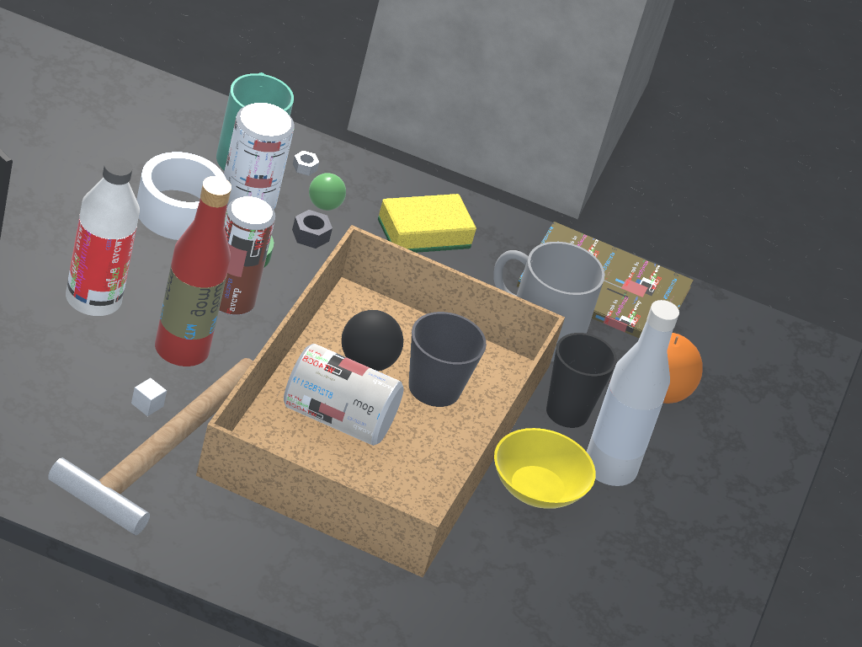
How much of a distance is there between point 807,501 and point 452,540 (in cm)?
126.7

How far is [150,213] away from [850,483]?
1.37m

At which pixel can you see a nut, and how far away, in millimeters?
(311, 228), 3652 millimeters

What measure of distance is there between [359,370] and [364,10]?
183.5 cm

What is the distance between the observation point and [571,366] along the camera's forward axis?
11.491 ft

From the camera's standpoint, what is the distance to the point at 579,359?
137.71 inches

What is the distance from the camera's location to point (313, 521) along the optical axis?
10.811 ft

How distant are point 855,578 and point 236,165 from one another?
4.098ft

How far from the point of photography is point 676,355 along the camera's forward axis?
3.51 meters

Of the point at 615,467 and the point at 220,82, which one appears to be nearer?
the point at 615,467

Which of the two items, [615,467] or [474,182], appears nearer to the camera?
[615,467]

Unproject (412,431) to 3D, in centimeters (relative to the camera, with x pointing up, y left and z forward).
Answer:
(-11.6, 1.9, 343.5)

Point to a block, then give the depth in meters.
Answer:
(149, 397), 3.358 meters

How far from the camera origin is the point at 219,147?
12.128 feet

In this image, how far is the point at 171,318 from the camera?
11.165 ft

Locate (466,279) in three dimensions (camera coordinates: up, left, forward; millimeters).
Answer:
(49, -39, 3531)

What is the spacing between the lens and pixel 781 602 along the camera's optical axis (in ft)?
14.21

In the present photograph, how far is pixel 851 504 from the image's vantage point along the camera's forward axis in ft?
14.79
